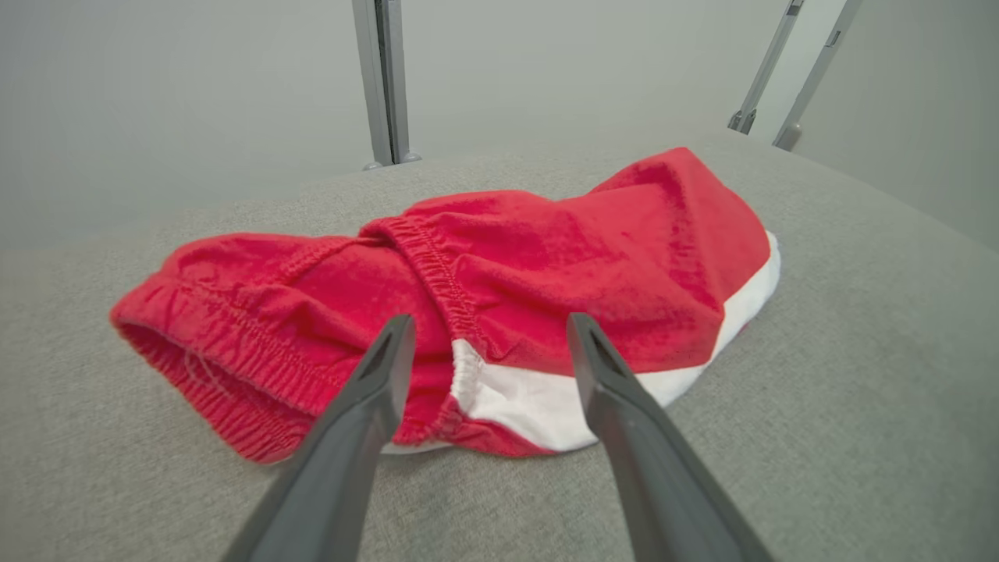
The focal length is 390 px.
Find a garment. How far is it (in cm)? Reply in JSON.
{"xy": [546, 257], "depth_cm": 17.4}
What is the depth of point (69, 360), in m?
0.171
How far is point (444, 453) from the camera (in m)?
0.152
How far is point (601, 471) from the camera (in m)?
0.153
